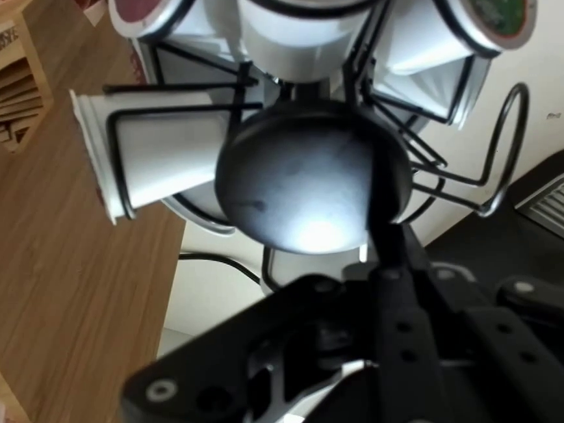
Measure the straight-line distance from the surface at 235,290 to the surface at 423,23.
Straight line: 68.4 centimetres.
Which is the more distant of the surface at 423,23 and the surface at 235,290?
The surface at 235,290, I'd say.
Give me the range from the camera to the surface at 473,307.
The surface at 473,307 sits about 10.4 centimetres away.
